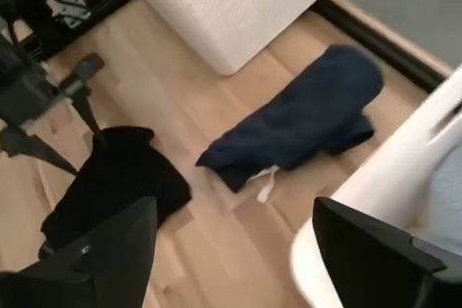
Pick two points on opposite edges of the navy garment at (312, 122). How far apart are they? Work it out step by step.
Actual size ≈ 21.3 cm
Opposite edges: (231, 189), (378, 69)
Apparent size = √((378 - 231)² + (189 - 69)²) = 190 px
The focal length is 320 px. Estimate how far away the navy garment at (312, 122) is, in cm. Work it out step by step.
Distance = focal length · actual size / apparent size = 320 · 21.3 / 190 = 35.9 cm
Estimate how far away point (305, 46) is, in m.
0.458
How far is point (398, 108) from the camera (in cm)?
38.3
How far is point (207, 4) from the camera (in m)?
0.331
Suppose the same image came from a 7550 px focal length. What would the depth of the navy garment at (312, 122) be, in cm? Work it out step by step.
Distance = focal length · actual size / apparent size = 7550 · 21.3 / 190 = 846.4 cm
